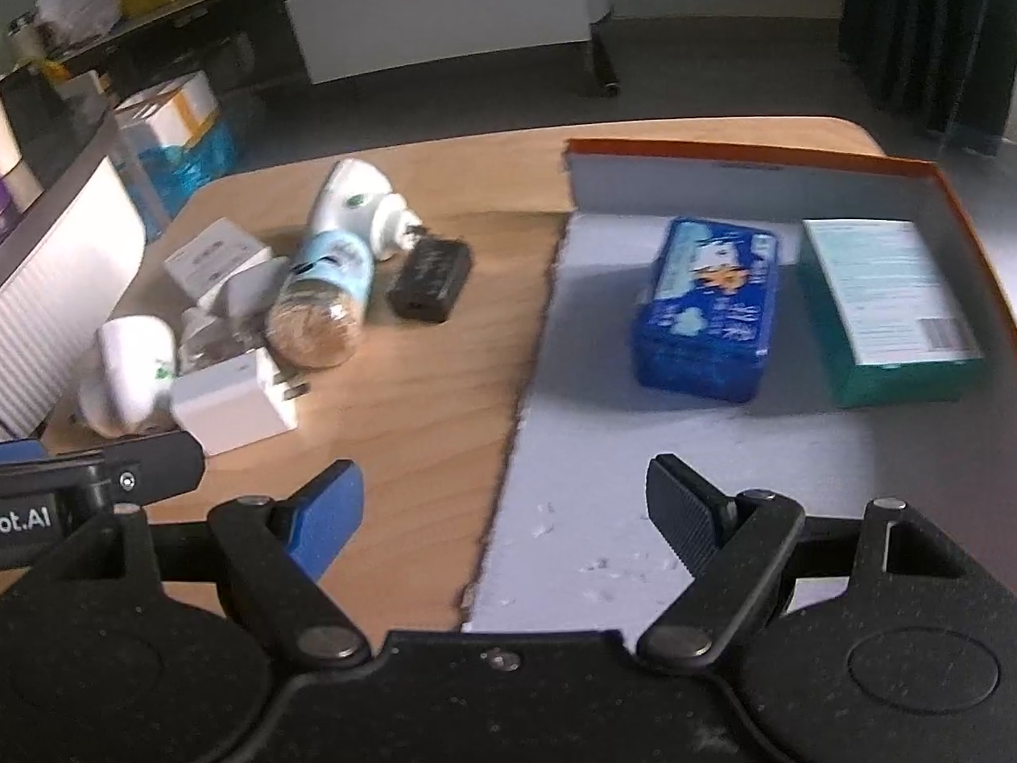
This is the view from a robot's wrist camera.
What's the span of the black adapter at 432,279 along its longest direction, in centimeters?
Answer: 5.0 centimeters
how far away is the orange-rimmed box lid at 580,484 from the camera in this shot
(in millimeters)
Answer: 221 millimeters
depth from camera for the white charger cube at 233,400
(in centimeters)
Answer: 23.6 centimeters
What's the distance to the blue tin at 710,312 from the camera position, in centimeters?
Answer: 23.2 centimeters
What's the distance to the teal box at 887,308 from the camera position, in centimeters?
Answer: 21.7 centimeters
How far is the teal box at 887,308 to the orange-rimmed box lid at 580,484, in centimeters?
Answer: 14.9 centimeters
